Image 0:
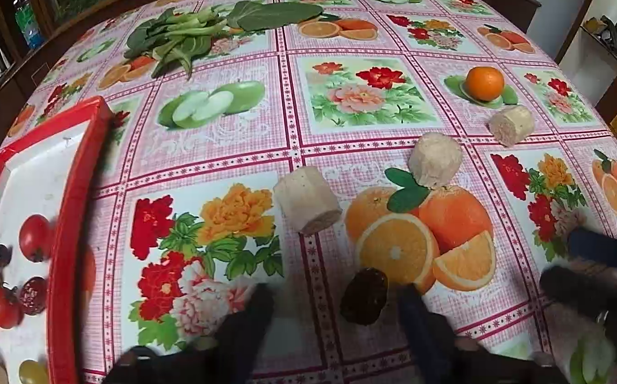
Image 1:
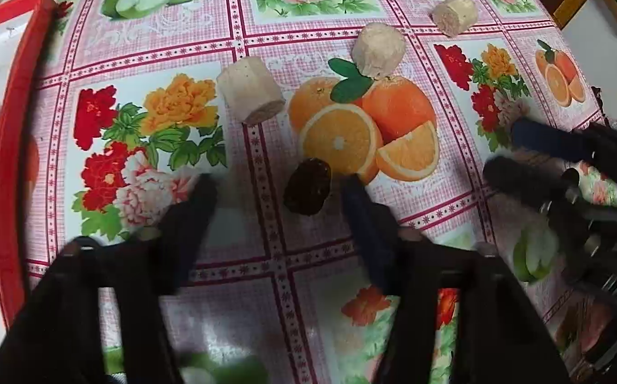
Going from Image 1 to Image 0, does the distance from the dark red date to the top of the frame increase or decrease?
increase
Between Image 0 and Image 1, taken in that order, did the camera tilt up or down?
down
